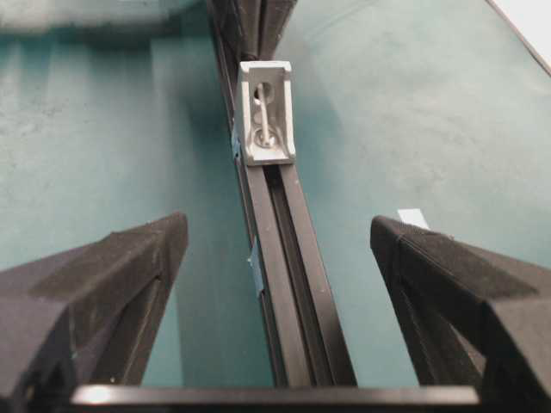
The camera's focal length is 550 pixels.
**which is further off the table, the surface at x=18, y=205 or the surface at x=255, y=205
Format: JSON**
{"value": "surface at x=255, y=205"}

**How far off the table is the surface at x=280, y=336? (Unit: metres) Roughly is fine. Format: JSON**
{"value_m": 0.04}

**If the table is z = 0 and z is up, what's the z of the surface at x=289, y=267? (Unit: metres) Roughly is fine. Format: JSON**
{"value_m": 0.03}

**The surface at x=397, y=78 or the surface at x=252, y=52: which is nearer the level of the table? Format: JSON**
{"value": "surface at x=397, y=78"}

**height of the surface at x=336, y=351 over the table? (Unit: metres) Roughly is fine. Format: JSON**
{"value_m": 0.04}

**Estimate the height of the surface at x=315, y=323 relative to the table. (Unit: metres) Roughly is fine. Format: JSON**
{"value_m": 0.04}

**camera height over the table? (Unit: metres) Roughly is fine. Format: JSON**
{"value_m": 0.18}

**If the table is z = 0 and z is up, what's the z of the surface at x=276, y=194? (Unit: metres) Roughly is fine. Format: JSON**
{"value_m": 0.03}

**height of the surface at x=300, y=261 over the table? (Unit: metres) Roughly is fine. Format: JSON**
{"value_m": 0.03}

